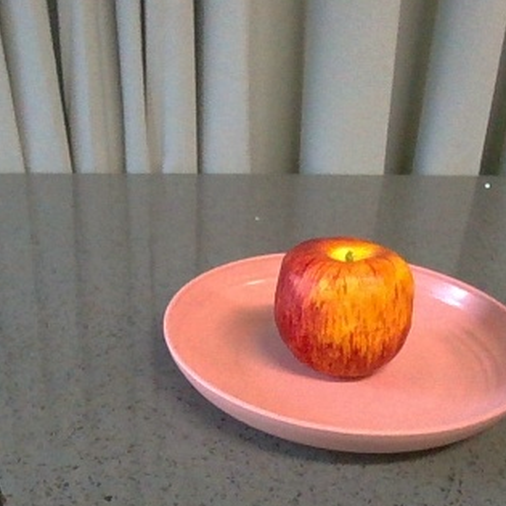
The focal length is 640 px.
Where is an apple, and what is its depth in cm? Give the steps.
Location: (344, 289)
Opposite edges: (274, 302), (412, 312)
Apparent span = √((412 - 274)² + (312 - 302)²) = 138 px
Real span ≈ 6.8 cm
Distance from the camera = focal length × real span / apparent span = 640 × 6.8 / 138 = 31.5 cm
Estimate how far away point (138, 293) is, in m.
0.443
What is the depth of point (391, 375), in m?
0.342
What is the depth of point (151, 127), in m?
0.696
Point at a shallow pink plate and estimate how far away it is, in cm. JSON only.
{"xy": [466, 368], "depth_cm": 33.9}
